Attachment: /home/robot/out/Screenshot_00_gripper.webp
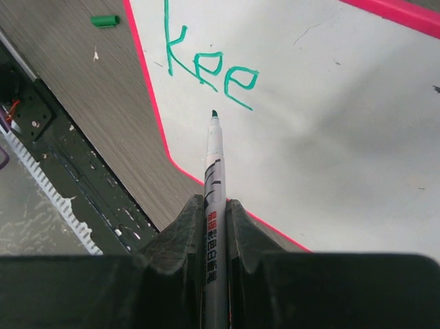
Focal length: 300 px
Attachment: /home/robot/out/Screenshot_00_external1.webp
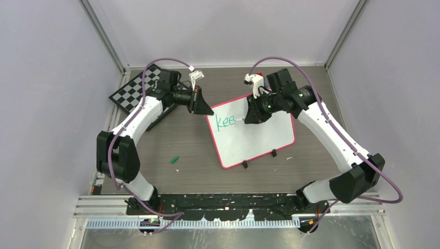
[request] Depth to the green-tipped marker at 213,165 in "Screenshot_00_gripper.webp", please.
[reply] 14.6 cm.
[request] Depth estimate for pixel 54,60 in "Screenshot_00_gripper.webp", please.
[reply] 46.2 cm.
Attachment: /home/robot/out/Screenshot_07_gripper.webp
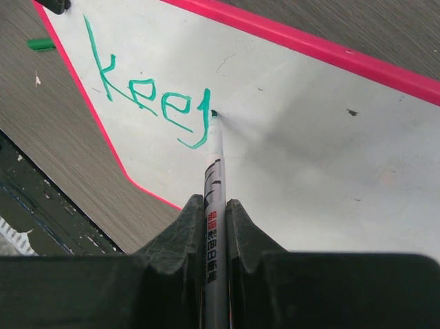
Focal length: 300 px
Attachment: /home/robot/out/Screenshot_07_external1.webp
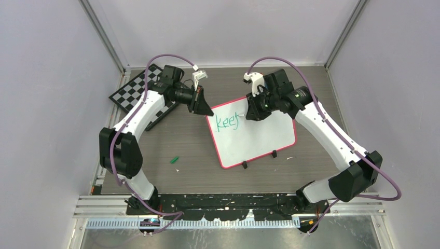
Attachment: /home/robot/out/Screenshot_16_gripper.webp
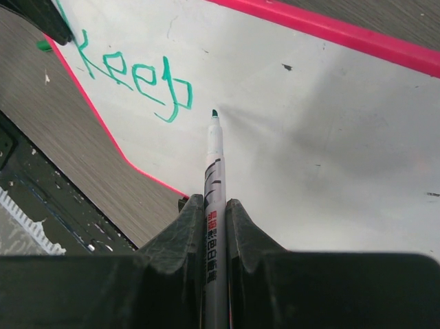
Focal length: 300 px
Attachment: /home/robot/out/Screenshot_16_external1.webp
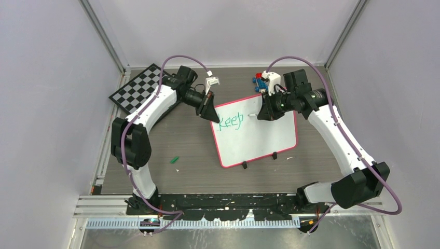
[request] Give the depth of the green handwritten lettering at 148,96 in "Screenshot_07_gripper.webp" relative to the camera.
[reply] 19.9 cm.
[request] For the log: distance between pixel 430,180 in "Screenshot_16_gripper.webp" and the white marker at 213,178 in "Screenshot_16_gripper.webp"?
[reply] 10.9 cm.
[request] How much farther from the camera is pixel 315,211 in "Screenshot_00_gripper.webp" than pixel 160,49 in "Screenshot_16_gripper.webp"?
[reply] 9.8 cm.
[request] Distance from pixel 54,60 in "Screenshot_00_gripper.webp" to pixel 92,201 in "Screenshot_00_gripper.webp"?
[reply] 22.7 cm.
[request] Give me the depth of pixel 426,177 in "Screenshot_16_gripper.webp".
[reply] 14.8 cm.
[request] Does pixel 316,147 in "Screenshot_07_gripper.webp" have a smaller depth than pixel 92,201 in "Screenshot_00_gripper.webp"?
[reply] Yes.
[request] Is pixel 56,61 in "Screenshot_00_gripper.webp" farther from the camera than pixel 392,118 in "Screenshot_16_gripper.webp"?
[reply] Yes.
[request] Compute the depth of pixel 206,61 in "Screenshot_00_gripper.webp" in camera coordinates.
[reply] 19.7 cm.
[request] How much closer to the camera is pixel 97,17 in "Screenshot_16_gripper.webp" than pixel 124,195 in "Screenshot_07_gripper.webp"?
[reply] 23.2 cm.
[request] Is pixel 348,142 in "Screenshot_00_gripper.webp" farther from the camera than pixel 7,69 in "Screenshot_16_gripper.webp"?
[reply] No.
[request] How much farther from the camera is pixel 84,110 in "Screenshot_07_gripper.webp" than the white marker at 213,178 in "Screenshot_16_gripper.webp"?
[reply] 26.6 cm.
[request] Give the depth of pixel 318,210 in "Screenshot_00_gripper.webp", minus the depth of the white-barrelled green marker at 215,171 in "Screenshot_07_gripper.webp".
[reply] 12.4 cm.
